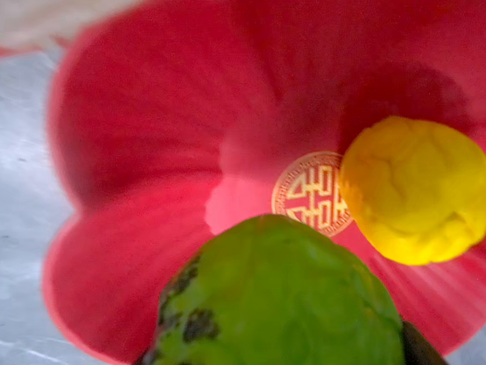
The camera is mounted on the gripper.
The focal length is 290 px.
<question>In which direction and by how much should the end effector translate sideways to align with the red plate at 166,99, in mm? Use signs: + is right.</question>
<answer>-48</answer>
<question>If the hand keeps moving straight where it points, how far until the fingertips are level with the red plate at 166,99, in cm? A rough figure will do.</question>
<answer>6</answer>
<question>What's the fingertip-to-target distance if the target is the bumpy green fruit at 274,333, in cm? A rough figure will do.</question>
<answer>4</answer>
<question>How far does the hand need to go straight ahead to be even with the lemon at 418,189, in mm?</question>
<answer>41</answer>
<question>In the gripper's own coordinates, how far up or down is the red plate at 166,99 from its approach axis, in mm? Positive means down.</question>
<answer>-58</answer>
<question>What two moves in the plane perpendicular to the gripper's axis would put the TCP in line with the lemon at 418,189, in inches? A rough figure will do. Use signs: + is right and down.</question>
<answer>[+2, -1]</answer>
